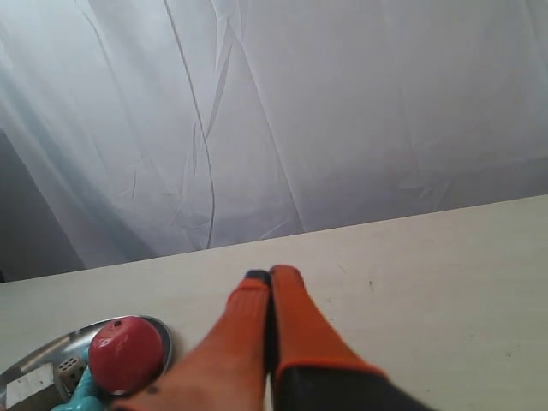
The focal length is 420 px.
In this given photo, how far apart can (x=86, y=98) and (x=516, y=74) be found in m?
0.812

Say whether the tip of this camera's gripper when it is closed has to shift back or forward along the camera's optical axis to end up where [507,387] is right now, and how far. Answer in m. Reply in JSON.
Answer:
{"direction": "forward", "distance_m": 0.230}

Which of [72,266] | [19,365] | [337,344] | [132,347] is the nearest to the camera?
[337,344]

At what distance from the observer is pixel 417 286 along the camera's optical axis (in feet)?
1.666

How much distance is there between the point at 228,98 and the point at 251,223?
0.271 meters

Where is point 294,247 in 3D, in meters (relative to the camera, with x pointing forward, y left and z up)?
(0.697, -0.037, -0.099)

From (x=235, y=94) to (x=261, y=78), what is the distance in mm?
63

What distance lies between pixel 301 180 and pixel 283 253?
19.7 centimetres

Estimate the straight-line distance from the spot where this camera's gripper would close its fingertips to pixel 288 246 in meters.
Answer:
0.595

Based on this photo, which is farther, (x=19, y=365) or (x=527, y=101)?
(x=527, y=101)

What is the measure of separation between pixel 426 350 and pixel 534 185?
1.494 ft

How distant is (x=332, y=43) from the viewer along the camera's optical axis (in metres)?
0.723

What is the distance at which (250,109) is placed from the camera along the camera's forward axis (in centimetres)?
81.4

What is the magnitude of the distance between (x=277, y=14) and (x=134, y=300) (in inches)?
21.23

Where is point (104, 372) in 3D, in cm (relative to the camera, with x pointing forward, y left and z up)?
(45.8, 18.1, -19.8)

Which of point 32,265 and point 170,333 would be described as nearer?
point 170,333

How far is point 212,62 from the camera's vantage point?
79.7 cm

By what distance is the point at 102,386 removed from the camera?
0.470 m

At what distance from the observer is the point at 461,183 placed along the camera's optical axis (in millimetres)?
755

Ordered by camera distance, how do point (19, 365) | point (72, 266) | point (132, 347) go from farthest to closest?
point (72, 266) > point (19, 365) > point (132, 347)

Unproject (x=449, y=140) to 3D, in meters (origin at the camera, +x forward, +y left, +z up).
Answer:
(0.730, -0.305, 0.081)

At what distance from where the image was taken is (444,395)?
1.182 ft

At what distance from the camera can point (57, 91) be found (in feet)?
3.012

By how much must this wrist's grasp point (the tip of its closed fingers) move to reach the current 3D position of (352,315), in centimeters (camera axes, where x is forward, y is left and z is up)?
(37.3, -9.3, -11.6)

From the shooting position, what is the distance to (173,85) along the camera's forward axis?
840mm

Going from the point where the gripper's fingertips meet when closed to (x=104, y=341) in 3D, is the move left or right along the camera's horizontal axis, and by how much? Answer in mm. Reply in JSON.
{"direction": "left", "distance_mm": 184}

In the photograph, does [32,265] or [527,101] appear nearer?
[527,101]
